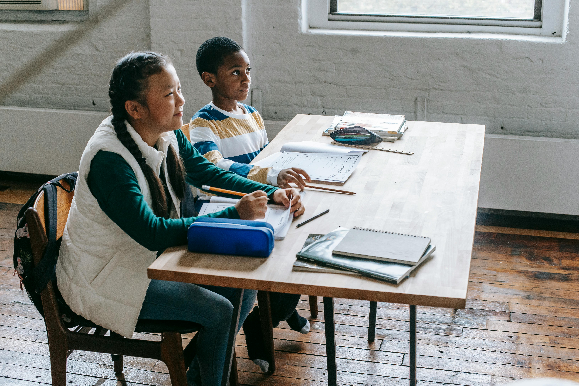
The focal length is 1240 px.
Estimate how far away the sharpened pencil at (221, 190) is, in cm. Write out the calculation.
Edges: (201, 186), (244, 195)
Physical size parallel to the image plane ≈ 12.5 cm
Size in the image = √((244 − 201)² + (195 − 186)²) = 44 px
Depth = focal length × physical size ÷ size in the image = 1240 × 12.5 ÷ 44 = 352.3 cm
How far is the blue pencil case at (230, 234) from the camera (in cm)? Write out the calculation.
Edges: (187, 233), (274, 239)
Physical size parallel to the image plane ≈ 22.2 cm
Size in the image = √((274 − 187)² + (239 − 233)²) = 87 px
Depth = focal length × physical size ÷ size in the image = 1240 × 22.2 ÷ 87 = 316.4 cm
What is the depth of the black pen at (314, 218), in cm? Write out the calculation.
Edges: (296, 226), (329, 209)
Physical size parallel to the image plane ≈ 10.2 cm
Size in the image = √((329 − 296)² + (226 − 209)²) = 37 px
Depth = focal length × physical size ÷ size in the image = 1240 × 10.2 ÷ 37 = 341.8 cm
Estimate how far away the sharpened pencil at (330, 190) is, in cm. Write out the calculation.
Edges: (304, 186), (356, 193)
Physical size parallel to the image plane ≈ 15.0 cm
Size in the image = √((356 − 304)² + (193 − 186)²) = 52 px
Depth = focal length × physical size ÷ size in the image = 1240 × 15.0 ÷ 52 = 357.7 cm
